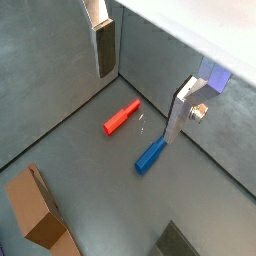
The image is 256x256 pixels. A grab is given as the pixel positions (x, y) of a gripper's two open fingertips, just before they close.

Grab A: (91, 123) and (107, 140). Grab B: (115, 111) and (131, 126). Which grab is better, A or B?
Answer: B

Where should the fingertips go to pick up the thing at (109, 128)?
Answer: [[114, 110], [130, 130]]

